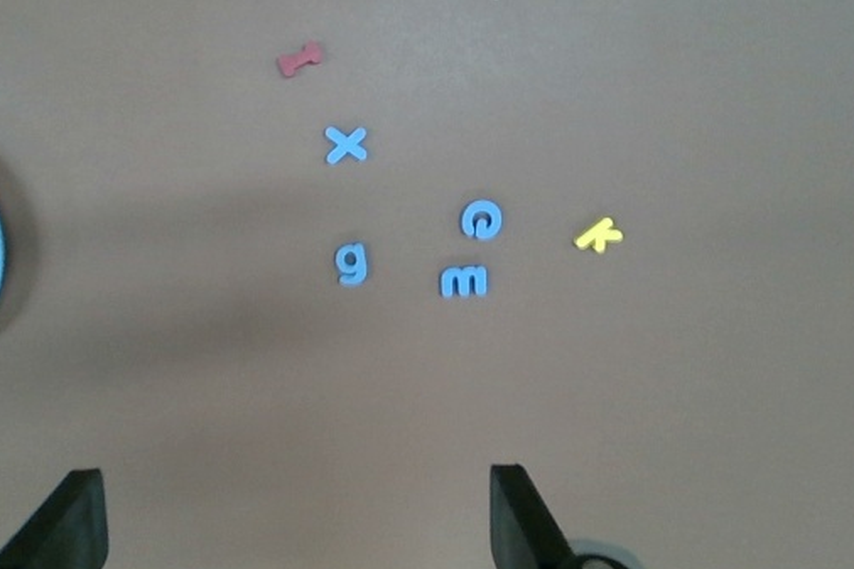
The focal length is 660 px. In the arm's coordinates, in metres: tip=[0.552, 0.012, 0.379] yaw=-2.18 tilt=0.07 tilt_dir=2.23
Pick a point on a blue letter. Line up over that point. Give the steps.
Blue letter: pixel (351, 262)
Going straight down, the gripper lands at: (334, 230)
Gap right in the picture ≈ 0.014 m
Gap up in the picture ≈ -0.025 m
Picture right, in the arm's axes = (cos(yaw), sin(yaw)) = (cos(-2.18), sin(-2.18)) = (-0.572, -0.820)
Picture up, in the arm's axes = (-sin(yaw), cos(yaw)) = (0.820, -0.572)
Move = gap right · picture right + gap up · picture up = 0.014 · (-0.572, -0.820) + (-0.025) · (0.820, -0.572) = (-0.029, 0.003) m
New position = tip + move = (0.552, 0.012) + (-0.029, 0.003) = (0.523, 0.015) m
Length of the move = √((-0.029)² + 0.003²) = 0.029 m
Lined up to begin with (within 0.02 m)? 0.029 ≥ 0.02, so no
